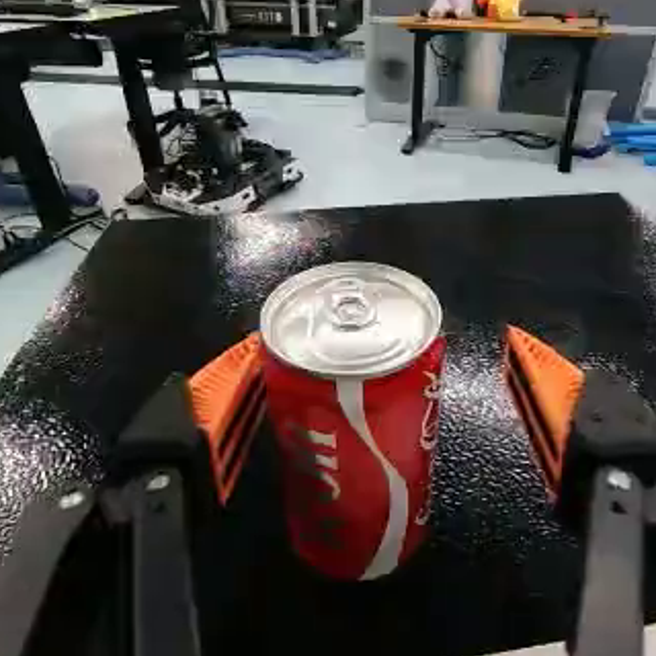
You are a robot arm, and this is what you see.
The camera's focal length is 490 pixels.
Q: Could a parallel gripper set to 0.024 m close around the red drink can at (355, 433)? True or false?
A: False
